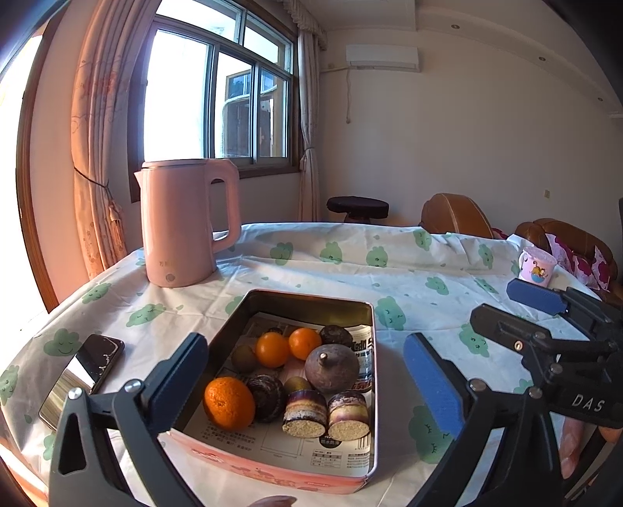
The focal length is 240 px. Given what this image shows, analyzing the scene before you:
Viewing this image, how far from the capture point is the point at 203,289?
370 millimetres

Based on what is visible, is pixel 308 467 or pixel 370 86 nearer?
pixel 308 467

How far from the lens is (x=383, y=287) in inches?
15.32

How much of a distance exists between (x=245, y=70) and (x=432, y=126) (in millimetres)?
1892

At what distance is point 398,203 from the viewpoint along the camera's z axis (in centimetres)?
239.3

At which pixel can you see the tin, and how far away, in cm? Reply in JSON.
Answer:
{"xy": [312, 300], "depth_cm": 28.1}

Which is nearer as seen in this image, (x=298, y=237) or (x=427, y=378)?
(x=427, y=378)

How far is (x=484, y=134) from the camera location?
66.18 inches

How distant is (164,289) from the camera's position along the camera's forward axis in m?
0.362

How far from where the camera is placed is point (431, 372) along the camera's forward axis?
0.078 metres

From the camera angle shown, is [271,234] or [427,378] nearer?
[427,378]

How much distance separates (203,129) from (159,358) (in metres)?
1.478

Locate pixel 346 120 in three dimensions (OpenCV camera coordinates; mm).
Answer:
(459, -1613, 2241)

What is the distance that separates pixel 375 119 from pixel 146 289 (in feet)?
8.576

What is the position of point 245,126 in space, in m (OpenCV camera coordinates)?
(-0.477, -1.124, 1.625)

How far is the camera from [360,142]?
2.292 metres

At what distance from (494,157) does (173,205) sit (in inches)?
111.86

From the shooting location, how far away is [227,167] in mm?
363
